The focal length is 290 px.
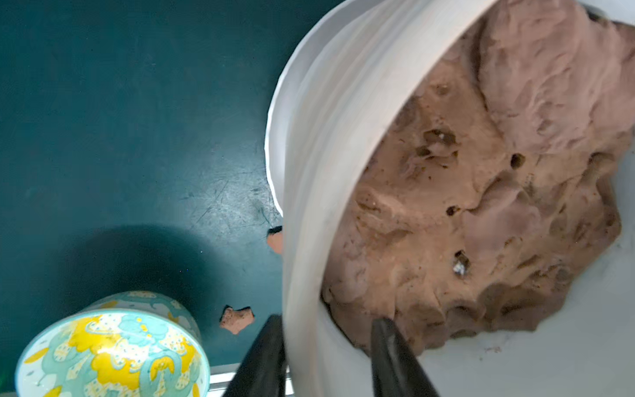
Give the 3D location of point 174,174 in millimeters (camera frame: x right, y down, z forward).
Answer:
(-109, -19, 231)

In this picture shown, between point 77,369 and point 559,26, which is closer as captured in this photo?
point 559,26

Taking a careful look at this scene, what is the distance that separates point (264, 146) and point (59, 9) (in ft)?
0.48

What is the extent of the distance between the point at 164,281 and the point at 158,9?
202 millimetres

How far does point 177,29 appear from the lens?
18.9 cm

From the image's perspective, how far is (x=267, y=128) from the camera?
0.21m

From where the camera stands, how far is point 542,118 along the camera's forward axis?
11.1 cm

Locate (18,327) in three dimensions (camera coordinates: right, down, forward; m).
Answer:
(-0.253, 0.100, 0.275)

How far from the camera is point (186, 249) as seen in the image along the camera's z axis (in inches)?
10.25

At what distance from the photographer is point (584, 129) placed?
117 millimetres

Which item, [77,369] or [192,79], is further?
[77,369]

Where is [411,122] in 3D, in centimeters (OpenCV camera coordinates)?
(4.0, -3.0, 11.9)

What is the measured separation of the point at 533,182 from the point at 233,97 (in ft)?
0.62

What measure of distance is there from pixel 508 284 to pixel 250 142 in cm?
18.9

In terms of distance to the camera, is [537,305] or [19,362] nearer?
[537,305]

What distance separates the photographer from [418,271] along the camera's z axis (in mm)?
147

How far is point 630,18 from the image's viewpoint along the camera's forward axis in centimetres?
9.7

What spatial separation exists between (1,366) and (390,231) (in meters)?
0.37

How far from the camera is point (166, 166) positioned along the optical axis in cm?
22.8

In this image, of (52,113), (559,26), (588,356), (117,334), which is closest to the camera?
(559,26)

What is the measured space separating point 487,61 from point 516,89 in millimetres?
15

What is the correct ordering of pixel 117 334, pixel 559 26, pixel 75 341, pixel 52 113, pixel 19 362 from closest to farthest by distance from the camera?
pixel 559 26 < pixel 52 113 < pixel 19 362 < pixel 75 341 < pixel 117 334

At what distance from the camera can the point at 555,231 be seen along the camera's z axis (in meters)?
0.15
